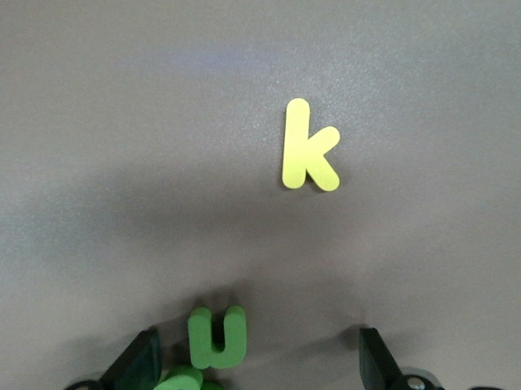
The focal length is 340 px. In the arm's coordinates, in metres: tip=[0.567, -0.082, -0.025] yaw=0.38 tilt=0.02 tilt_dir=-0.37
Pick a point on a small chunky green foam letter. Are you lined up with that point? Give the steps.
Small chunky green foam letter: at (207, 352)
Going straight down, the gripper lands at: (259, 335)
Error right in the image ≈ -0.021 m
Error up in the image ≈ 0.005 m (measured parallel to the ground, though from here the point appears below the landing spot)
Image right, in the arm's axes = (cos(yaw), sin(yaw)) = (cos(0.38), sin(0.38)) = (0.929, 0.371)
Image up, in the arm's axes = (-sin(yaw), cos(yaw)) = (-0.371, 0.929)
Move = error right × image right + error up × image up = -0.021 × (0.929, 0.371) + 0.005 × (-0.371, 0.929) = (-0.021, -0.003) m
New position = tip + move = (0.567, -0.082) + (-0.021, -0.003) = (0.546, -0.085) m
Distance to move = √((-0.021)² + (-0.003)²) = 0.021 m
Lined up (within 0.02 m)? 0.021 ≥ 0.02, so no
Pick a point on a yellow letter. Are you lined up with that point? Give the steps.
Yellow letter: at (304, 152)
Going straight down, the gripper lands at: (259, 335)
Error right in the image ≈ 0.019 m
Error up in the image ≈ 0.086 m
Image right, in the arm's axes = (cos(yaw), sin(yaw)) = (cos(0.38), sin(0.38)) = (0.929, 0.371)
Image up, in the arm's axes = (-sin(yaw), cos(yaw)) = (-0.371, 0.929)
Move = error right × image right + error up × image up = 0.019 × (0.929, 0.371) + 0.086 × (-0.371, 0.929) = (-0.014, 0.087) m
New position = tip + move = (0.567, -0.082) + (-0.014, 0.087) = (0.553, 0.005) m
Distance to move = √((-0.014)² + 0.087²) = 0.088 m
Lined up (within 0.02 m)? 0.088 ≥ 0.02, so no
